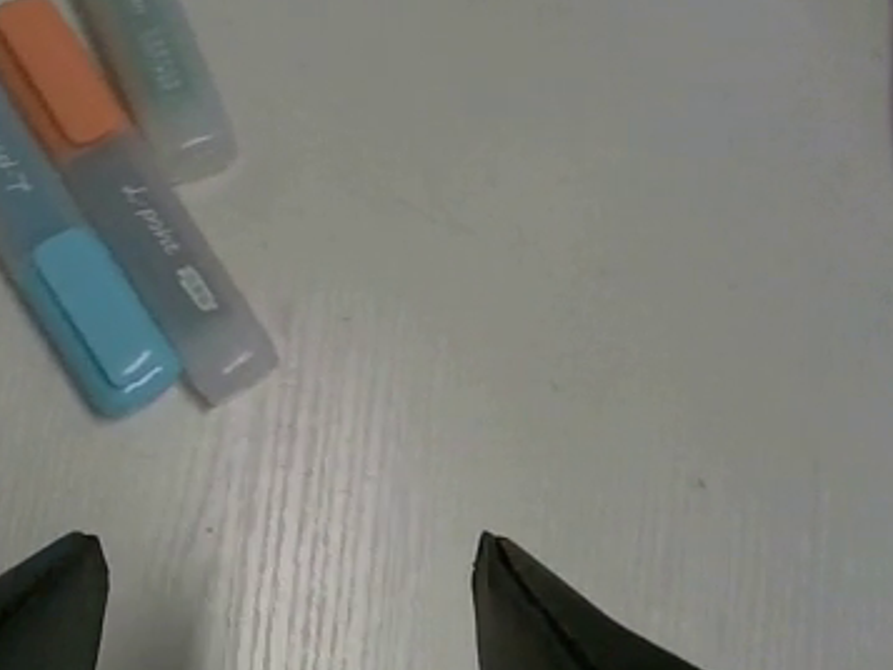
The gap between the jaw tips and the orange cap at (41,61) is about 0.165 meters.
